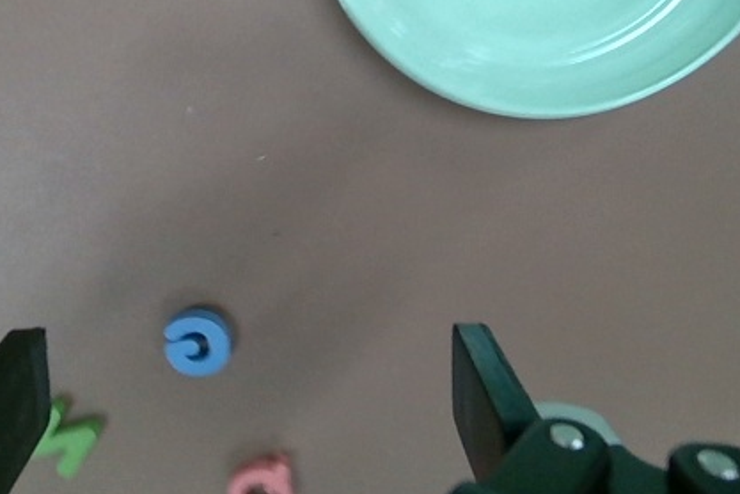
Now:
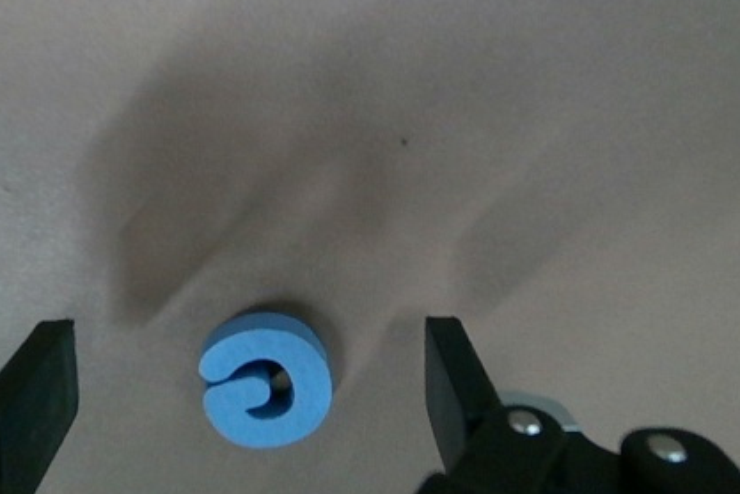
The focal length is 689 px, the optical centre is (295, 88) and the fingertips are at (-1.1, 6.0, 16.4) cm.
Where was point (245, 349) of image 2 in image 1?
[187, 326]
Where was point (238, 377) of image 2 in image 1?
[183, 339]
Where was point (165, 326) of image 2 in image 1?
[138, 310]
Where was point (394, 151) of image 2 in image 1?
[269, 238]
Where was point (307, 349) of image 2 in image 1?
[216, 328]
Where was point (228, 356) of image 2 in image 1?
[178, 329]
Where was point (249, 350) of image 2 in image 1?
[189, 327]
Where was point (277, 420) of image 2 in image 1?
[202, 362]
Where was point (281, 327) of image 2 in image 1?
[203, 317]
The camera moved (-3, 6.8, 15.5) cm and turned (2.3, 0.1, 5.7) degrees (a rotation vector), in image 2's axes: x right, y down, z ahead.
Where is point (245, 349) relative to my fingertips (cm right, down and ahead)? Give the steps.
In image 1: (187, 326)
Lens distortion: small, but the point shifts too little to triangulate reliably
Depth by eye: about 15.8 cm
Right of the camera = (x - centre x) * depth / focal length = (245 - 295) * 15.8 / 689 = -1.1 cm
Down from the camera = (y - centre y) * depth / focal length = (349 - 88) * 15.8 / 689 = 6.0 cm
Offset = (right, down, depth) - fingertips = (-1.1, 6.0, 15.8) - (-1.1, 6.0, 16.4) = (0.0, 0.0, -0.6) cm
Would closing now pinch that exact spot? yes
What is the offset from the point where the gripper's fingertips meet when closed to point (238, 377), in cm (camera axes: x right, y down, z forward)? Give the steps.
In image 1: (183, 339)
Lens distortion: small, but the point shifts too little to triangulate reliably
Depth by eye: about 15.9 cm
Right of the camera = (x - centre x) * depth / focal length = (238 - 295) * 15.9 / 689 = -1.3 cm
Down from the camera = (y - centre y) * depth / focal length = (377 - 88) * 15.9 / 689 = 6.7 cm
Offset = (right, down, depth) - fingertips = (-1.3, 6.7, 15.9) - (-1.1, 6.0, 16.4) = (-0.2, 0.7, -0.5) cm
Would closing now pinch that exact spot? yes
